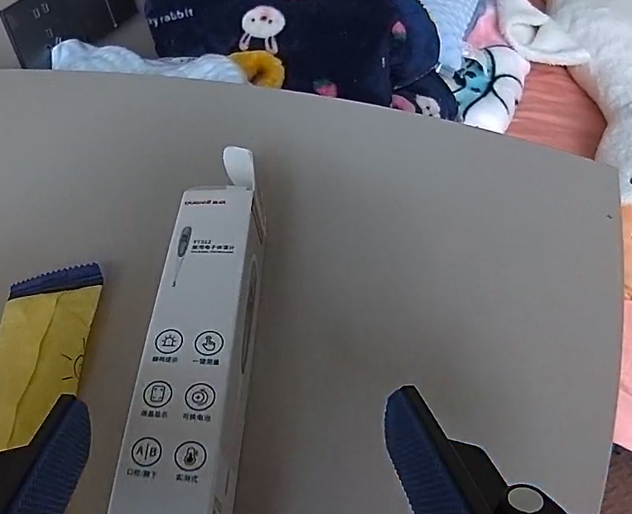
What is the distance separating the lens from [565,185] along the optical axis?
217mm

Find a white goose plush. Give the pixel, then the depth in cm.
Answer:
(625, 60), 66.7 cm

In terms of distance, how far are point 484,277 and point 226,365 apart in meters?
0.102

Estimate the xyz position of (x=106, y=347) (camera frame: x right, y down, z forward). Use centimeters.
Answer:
(-7.5, 3.3, 17.0)

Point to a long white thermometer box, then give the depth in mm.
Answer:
(189, 400), 132 mm

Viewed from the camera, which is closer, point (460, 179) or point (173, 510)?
point (173, 510)

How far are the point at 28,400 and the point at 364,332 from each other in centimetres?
11.3

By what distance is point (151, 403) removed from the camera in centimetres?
13.1

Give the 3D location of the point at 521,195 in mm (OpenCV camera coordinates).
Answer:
(92, -27, 213)

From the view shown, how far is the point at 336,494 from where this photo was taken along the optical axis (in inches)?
5.32

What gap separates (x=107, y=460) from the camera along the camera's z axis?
0.464ft

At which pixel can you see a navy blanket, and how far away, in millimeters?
[291,21], 418 millimeters

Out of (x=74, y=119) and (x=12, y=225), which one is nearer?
(x=12, y=225)

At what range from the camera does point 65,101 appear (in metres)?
0.294

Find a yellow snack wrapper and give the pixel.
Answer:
[32, 419]

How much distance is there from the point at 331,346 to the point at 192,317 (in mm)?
48

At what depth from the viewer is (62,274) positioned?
0.179 m

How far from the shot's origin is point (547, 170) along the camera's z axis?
223 mm

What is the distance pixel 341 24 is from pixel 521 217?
28.3 centimetres

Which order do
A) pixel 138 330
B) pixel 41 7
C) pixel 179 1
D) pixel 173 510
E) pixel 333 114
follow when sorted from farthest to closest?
pixel 179 1
pixel 41 7
pixel 333 114
pixel 138 330
pixel 173 510

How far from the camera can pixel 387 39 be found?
40.9 centimetres
